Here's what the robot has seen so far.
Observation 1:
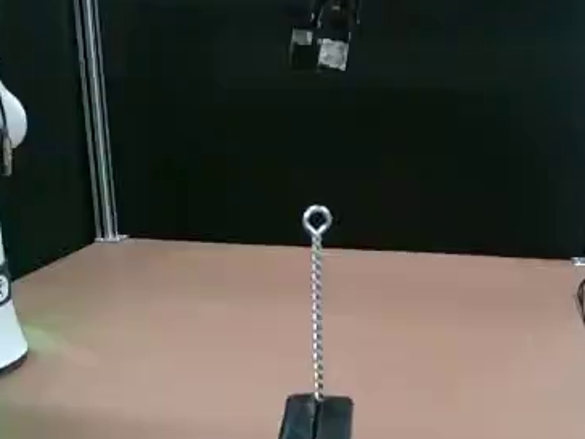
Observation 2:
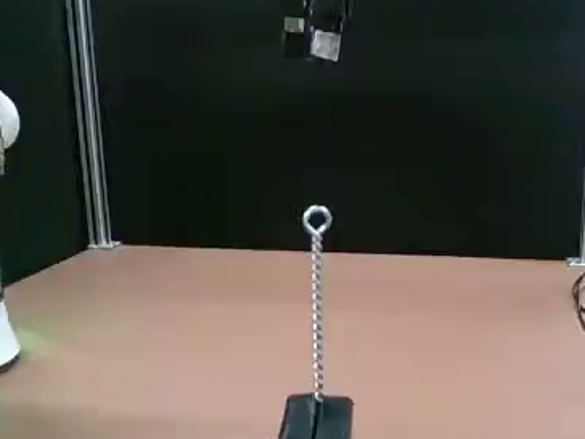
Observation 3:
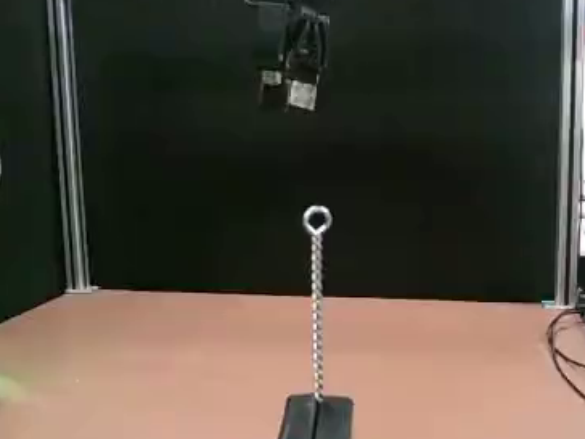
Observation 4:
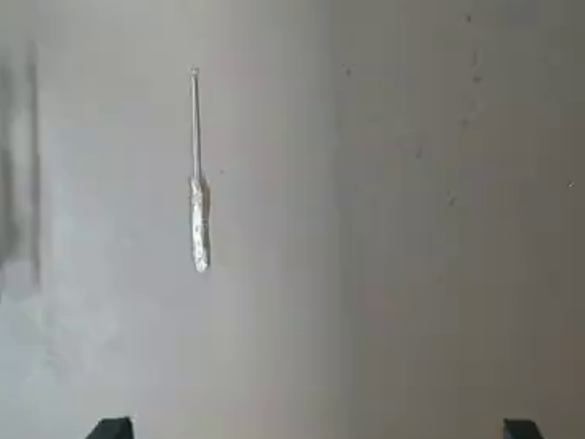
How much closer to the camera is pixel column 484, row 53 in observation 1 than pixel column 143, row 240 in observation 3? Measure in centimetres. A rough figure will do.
29 cm

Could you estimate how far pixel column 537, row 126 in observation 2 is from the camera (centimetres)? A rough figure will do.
Approx. 127 cm

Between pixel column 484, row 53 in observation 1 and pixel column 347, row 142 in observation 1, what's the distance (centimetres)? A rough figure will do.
Approx. 35 cm

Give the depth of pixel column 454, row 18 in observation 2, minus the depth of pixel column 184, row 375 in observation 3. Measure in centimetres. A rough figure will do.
24 cm

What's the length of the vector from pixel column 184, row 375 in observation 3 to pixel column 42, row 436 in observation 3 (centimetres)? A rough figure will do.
Approx. 24 cm

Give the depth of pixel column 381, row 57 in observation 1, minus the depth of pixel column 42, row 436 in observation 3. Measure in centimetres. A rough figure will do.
47 cm

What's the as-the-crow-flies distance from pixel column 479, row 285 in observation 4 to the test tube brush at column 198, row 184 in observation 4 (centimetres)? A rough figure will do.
Approx. 29 cm

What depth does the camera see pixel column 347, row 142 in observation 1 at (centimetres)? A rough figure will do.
Approx. 140 cm

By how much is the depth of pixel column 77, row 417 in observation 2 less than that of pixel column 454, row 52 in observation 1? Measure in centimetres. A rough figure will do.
49 cm

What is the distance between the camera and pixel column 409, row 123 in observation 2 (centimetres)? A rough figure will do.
Approx. 135 cm

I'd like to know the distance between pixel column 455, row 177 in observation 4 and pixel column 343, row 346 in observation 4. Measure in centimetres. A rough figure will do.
Approx. 20 cm

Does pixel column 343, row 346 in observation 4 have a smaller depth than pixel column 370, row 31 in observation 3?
Yes

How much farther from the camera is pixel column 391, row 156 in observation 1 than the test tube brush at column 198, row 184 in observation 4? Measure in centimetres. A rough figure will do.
76 cm

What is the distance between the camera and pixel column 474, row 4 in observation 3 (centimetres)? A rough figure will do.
Approx. 128 cm

